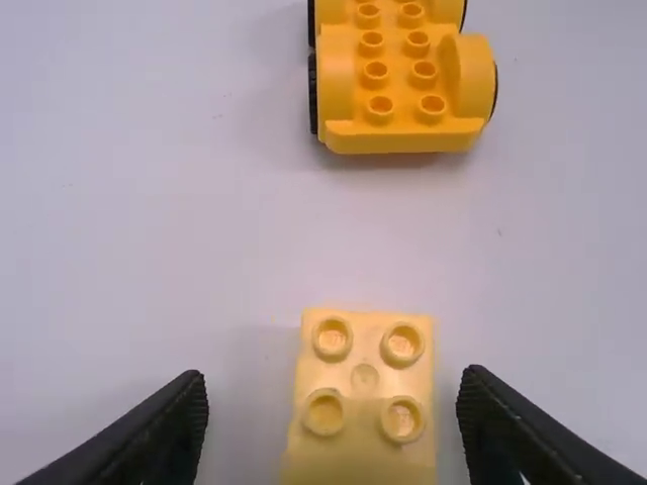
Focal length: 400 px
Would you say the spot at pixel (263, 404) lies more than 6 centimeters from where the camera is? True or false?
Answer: True
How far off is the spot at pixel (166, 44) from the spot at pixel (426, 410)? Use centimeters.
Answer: 17.4 centimeters or so.
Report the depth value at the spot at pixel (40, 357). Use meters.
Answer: I'd say 0.109 meters.
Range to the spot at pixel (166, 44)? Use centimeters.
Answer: Close to 16.8 centimeters.
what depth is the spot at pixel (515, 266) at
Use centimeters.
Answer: It's about 12.5 centimeters away.
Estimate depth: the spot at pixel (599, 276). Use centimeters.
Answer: The camera is 12.4 centimeters from the spot at pixel (599, 276).
